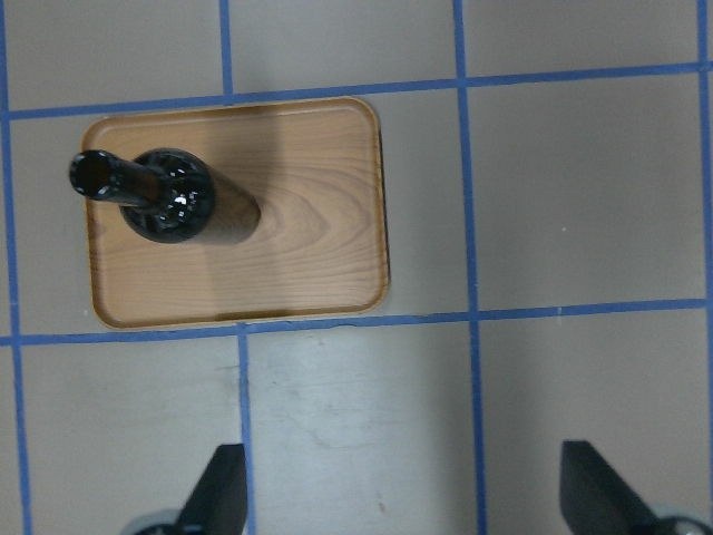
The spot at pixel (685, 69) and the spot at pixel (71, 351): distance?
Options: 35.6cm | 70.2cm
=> 70.2cm
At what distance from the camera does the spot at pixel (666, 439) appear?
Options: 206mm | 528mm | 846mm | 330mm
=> 528mm
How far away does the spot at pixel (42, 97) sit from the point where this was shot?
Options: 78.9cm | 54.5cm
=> 54.5cm
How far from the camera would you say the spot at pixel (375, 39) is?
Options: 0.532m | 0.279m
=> 0.532m
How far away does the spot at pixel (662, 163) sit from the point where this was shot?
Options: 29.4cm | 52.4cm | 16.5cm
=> 52.4cm
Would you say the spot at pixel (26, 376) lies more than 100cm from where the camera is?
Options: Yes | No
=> No
